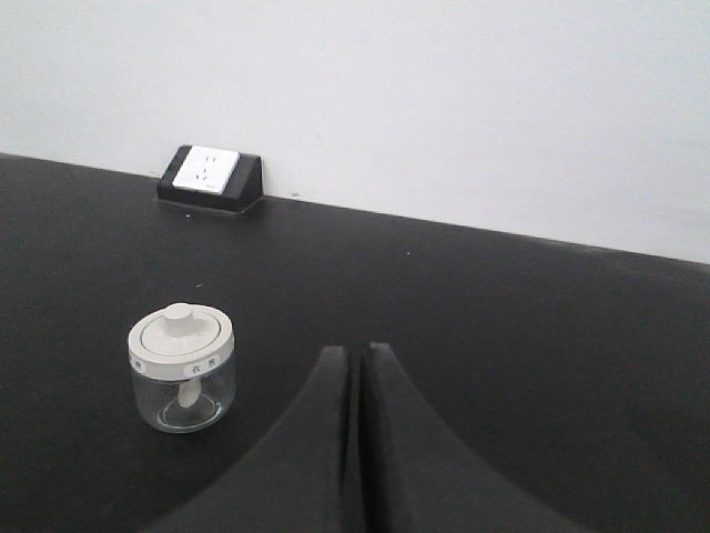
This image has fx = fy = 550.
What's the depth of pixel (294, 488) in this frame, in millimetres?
66 mm
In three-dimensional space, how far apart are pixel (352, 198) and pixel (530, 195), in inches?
11.0 in
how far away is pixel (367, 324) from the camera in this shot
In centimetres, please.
59.8 cm
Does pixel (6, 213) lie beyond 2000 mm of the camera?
no
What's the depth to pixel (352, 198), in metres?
0.894 m
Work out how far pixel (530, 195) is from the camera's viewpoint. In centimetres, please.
81.1 cm
